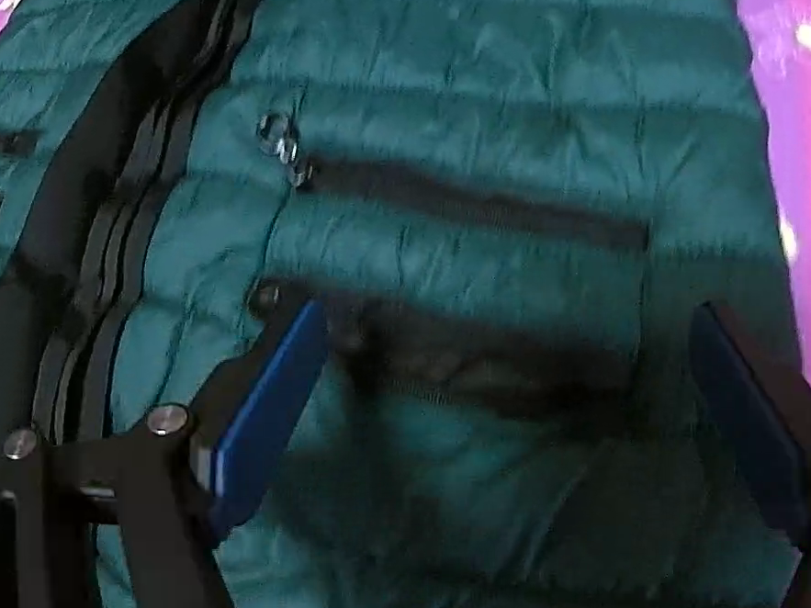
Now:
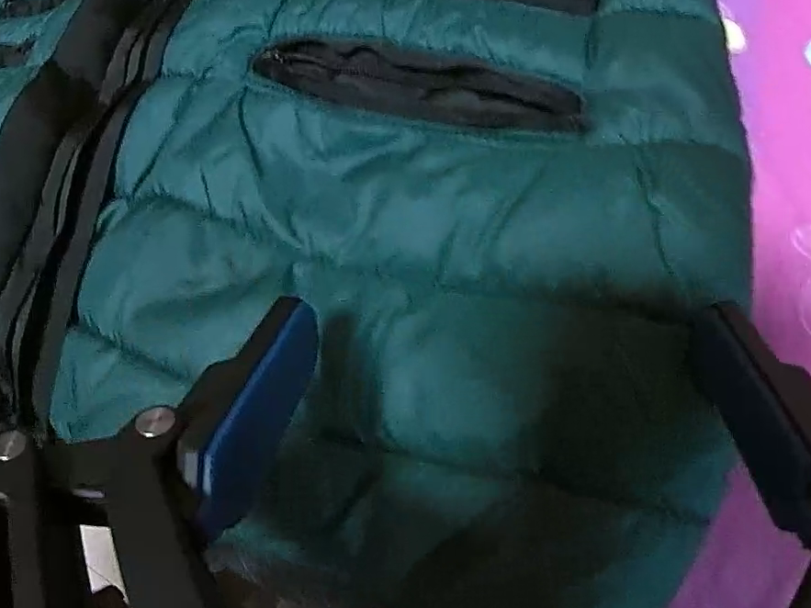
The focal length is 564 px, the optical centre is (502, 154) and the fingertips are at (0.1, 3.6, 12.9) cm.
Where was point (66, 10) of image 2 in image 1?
[32, 170]
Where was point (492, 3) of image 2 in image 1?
[527, 240]
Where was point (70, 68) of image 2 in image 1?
[41, 257]
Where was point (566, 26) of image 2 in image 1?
[614, 275]
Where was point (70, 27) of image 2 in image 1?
[37, 198]
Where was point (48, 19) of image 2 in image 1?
[13, 172]
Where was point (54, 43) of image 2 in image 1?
[22, 219]
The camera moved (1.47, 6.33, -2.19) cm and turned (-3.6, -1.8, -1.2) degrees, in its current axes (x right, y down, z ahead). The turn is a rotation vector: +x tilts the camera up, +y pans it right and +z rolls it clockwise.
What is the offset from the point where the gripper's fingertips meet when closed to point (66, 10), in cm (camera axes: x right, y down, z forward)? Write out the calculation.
In image 1: (32, 170)
Lens distortion: too large to triangulate
Depth by eye ≈ 20.6 cm
Right of the camera ≈ -21.2 cm
Down from the camera ≈ -7.0 cm
Offset = (right, down, depth) − fingertips = (-21.2, -7.0, 20.6) − (0.1, 3.6, 12.9) = (-21.3, -10.6, 7.7) cm
Is that point where the fingertips would close? no
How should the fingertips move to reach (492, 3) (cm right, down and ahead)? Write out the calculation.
In image 1: (527, 240)
Lens distortion: small
With the camera's turn undone = (527, 240) rotated by (3.6, 1.8, 1.2) degrees = (543, 205)
Shift in y = 205 − 3 = 202 px
Pixels from centre = 205 − 154 = 51 px
Depth = (focal length × move down − pixels from centre × move ahead) / shift = (564 × 6.33 − 51 × (-2.19)) / 202 = (3570.12 − (-111.69)) / 202 = 3681.81 / 202 = 18.2 cm
Right of the camera = (x − centre x) × depth / focal length = (492 − 502) × 18.2 / 564 = -0.3 cm
Down from the camera = (y − centre y) × depth / focal length = (3 − 154) × 18.2 / 564 = -4.9 cm
Offset = (right, down, depth) − fingertips = (-0.3, -4.9, 18.2) − (0.1, 3.6, 12.9) = (-0.4, -8.5, 5.3) cm
Is that point where the fingertips would close? no
